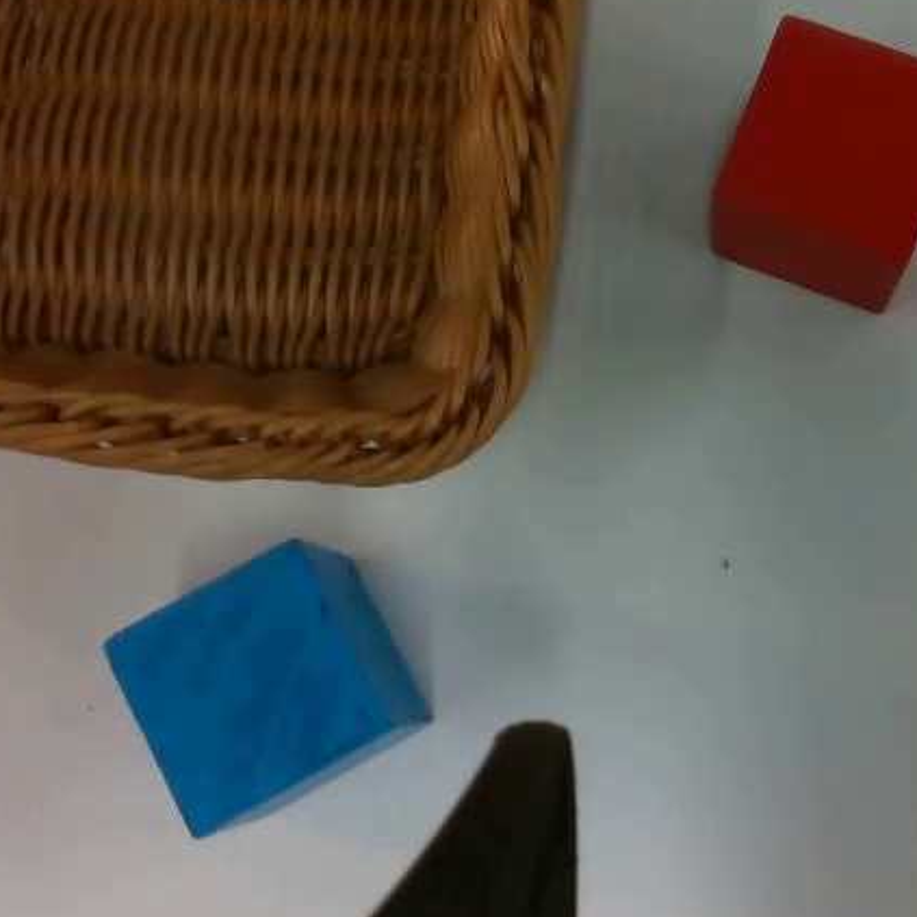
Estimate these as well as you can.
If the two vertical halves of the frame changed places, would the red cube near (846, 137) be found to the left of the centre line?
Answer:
yes
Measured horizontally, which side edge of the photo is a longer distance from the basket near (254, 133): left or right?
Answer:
right
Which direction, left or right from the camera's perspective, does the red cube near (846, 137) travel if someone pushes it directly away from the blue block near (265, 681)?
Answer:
right
